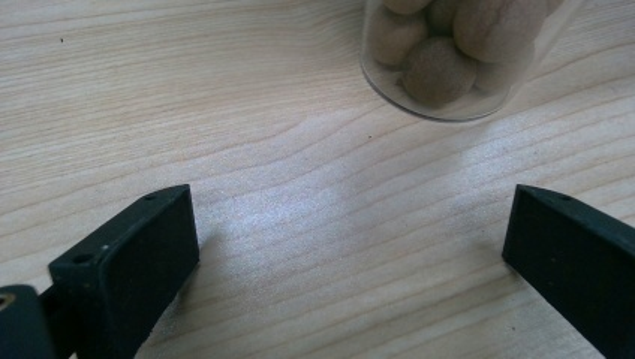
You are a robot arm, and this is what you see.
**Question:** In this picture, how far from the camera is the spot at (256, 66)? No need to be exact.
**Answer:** 13 cm

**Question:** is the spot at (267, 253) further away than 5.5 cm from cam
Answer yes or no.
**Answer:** yes

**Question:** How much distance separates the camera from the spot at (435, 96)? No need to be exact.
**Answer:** 11 cm

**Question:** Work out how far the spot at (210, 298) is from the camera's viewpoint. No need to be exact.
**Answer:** 9 cm

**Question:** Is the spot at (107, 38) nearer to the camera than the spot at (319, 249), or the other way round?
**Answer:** the spot at (319, 249)

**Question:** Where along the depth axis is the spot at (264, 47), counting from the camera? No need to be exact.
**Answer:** 14 cm

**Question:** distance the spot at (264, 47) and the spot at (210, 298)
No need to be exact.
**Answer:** 10 cm

